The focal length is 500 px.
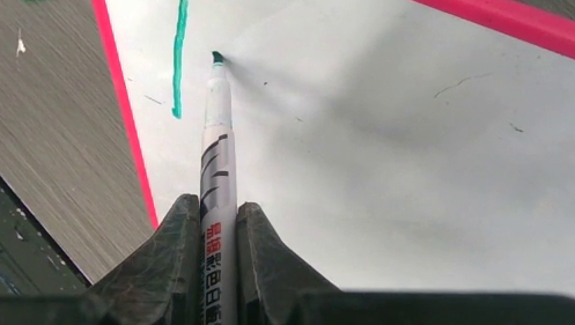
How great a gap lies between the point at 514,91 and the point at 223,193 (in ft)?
0.263

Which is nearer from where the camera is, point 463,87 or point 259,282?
point 259,282

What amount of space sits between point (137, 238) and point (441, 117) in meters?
0.304

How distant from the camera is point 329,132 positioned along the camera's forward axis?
191mm

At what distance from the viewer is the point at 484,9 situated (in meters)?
0.117

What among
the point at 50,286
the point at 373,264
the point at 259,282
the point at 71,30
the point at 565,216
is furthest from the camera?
the point at 50,286

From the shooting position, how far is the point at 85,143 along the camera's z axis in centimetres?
39.8

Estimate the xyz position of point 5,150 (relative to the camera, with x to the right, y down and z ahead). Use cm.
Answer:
(-24.8, -1.0, 41.3)

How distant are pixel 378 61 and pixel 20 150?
36.9cm

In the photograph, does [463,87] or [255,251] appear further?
[463,87]

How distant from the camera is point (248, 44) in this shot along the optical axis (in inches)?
6.34

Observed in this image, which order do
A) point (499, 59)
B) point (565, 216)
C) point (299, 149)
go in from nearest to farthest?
1. point (499, 59)
2. point (565, 216)
3. point (299, 149)

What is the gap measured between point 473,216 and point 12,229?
387 millimetres

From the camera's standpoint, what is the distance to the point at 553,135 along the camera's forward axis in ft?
0.470

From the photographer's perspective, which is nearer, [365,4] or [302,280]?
[302,280]

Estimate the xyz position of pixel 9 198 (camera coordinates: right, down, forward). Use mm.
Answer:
(-245, 32, 417)

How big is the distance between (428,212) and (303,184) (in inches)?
2.22

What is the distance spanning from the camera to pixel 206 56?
0.174m

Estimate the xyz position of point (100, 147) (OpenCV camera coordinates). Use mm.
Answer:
(-154, -12, 396)

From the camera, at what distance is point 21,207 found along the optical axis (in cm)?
41.7

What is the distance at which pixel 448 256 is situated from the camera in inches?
8.86

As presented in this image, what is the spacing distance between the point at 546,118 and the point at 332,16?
62 millimetres

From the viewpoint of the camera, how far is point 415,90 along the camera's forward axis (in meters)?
0.152
